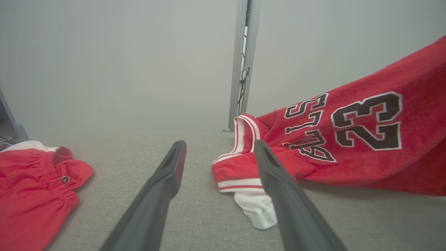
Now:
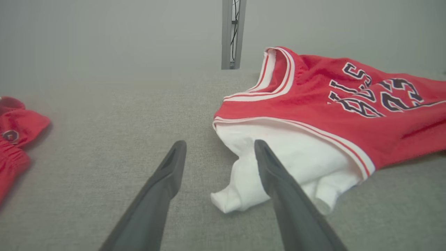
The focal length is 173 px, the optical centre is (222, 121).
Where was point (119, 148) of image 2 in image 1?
hidden
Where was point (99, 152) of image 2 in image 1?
[132, 200]
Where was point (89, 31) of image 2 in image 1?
[123, 90]
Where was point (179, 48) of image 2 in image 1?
[194, 107]
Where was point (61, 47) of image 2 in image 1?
[98, 99]
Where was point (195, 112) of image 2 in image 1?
[205, 170]
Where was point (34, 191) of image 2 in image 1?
[82, 227]
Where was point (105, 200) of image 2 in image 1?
hidden
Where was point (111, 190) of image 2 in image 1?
hidden
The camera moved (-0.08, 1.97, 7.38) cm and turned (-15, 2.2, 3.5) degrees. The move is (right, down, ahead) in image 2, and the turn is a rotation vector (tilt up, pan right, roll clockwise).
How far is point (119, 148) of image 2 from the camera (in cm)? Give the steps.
In image 1: hidden, so can't triangulate
Estimated depth ~ 17.9 cm
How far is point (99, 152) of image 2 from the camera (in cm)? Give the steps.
In image 1: (132, 200)
Lens distortion: small
Corrected for the turn = (132, 200) rotated by (15, -2.2, -3.5) degrees = (135, 156)
Parallax in x = 135 - 99 = 36 px
Pixels from centre = 135 - 222 = -87 px
Depth = (focal length * move right - pixels from centre * move ahead) / parallax = (173 * (-0.08) - (-87) * 7.38) / 36 = (-13.84 - (-642.06)) / 36 = 628.22 / 36 = 17.5 cm
